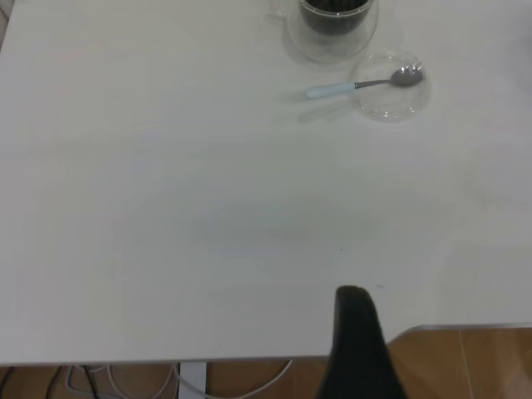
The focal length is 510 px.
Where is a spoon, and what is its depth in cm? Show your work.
Pixel: (407, 76)
Endpoints: (306, 96), (422, 73)
Size in pixels = √((422 − 306)² + (96 − 73)²) = 118 px
Real size ≈ 13.2 cm
Depth = focal length × real size / size in pixels = 510 × 13.2 / 118 = 57.1 cm
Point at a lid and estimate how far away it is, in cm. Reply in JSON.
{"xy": [386, 101], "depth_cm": 55.8}
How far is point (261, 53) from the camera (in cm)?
59.1
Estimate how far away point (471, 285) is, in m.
0.47
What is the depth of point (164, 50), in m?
0.59
